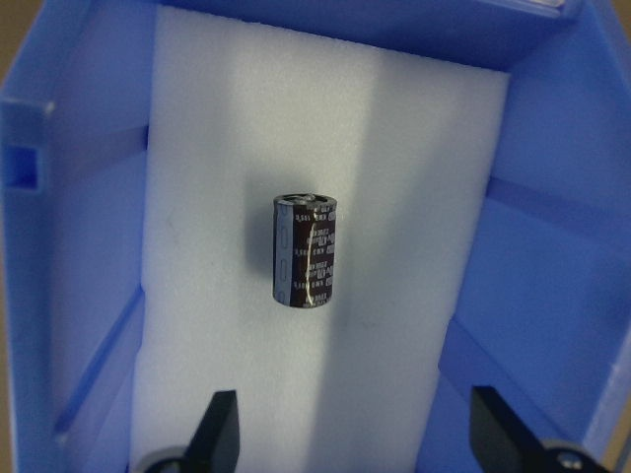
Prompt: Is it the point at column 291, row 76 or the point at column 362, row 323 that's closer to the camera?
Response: The point at column 291, row 76

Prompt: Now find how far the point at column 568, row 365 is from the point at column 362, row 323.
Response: Around 0.113 m

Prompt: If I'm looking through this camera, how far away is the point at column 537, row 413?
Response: Around 0.204 m

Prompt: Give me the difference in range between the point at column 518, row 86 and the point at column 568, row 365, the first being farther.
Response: Around 0.038 m

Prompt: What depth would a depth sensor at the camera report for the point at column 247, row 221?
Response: Around 0.244 m

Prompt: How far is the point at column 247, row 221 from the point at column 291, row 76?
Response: Around 0.078 m

